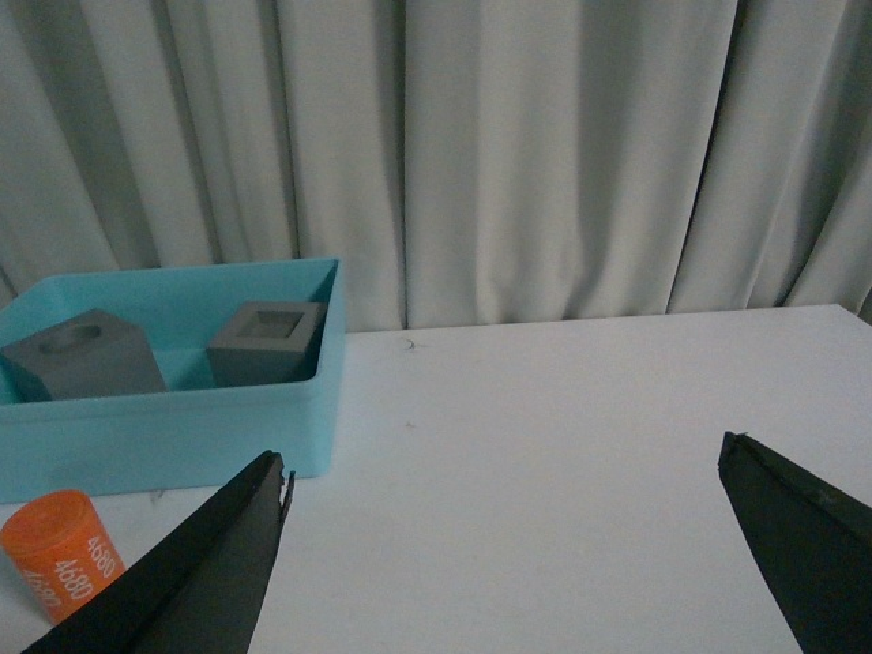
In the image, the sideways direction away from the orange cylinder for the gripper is right.
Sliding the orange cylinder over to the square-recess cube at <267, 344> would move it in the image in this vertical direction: up.
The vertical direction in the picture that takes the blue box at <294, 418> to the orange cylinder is down.
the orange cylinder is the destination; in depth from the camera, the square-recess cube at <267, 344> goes closer
